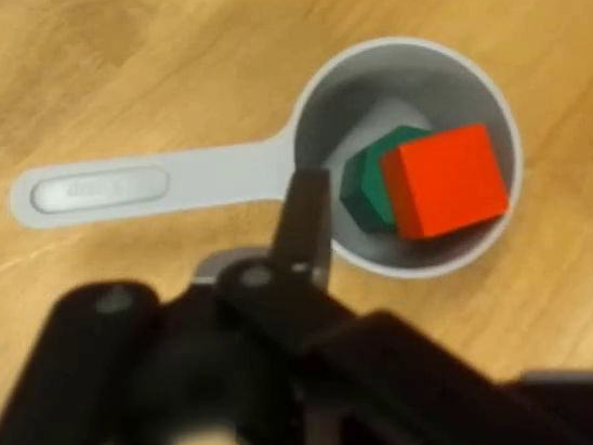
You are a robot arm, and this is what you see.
Operator: check: width of the orange block located at <445, 184> < 0.019 m?
a. No b. Yes
Robot: a
Operator: What's the depth of the green block located at <363, 179> in this frame?
a. 0.291 m b. 0.164 m
Robot: a
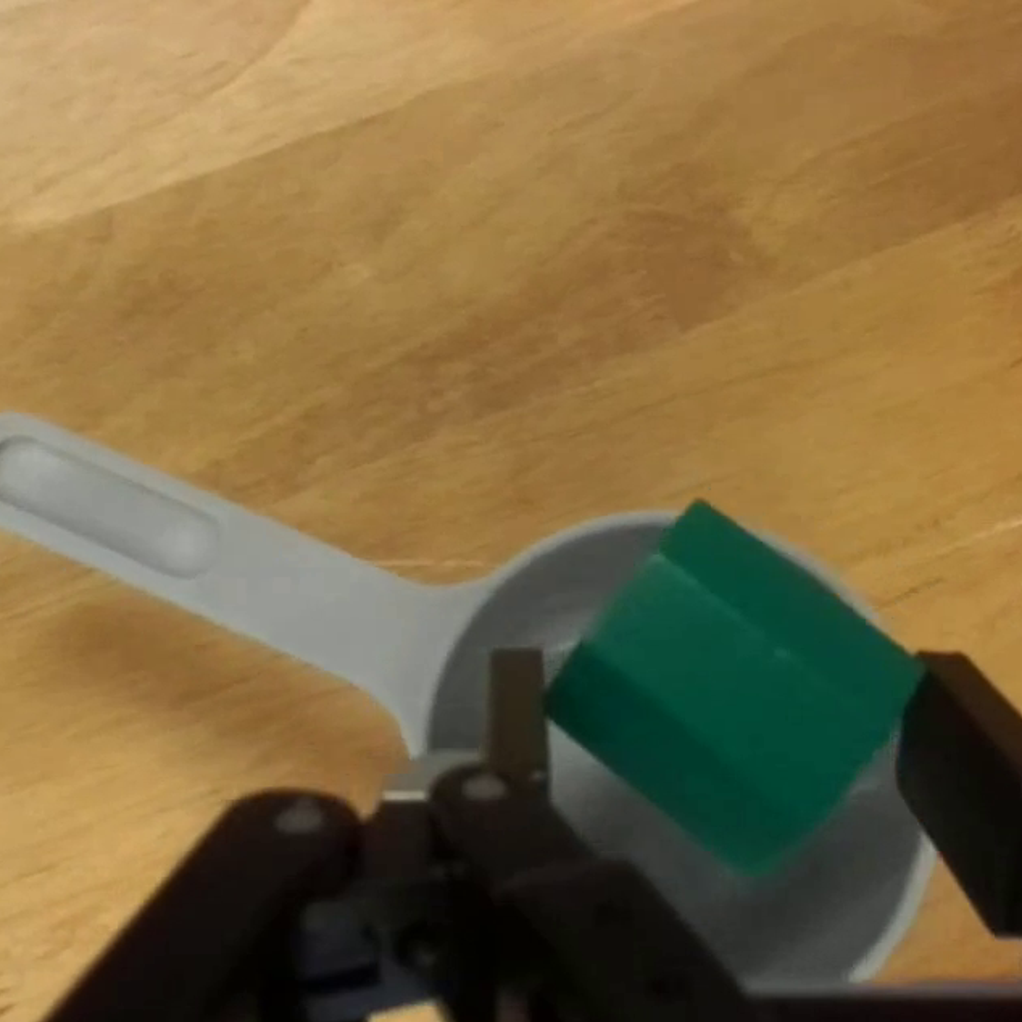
Operator: check: width of the green block < 0.08 m?
a. No b. Yes
Robot: b
Operator: What's the depth of the green block in this frame?
a. 0.102 m b. 0.244 m c. 0.379 m d. 0.158 m
Robot: d
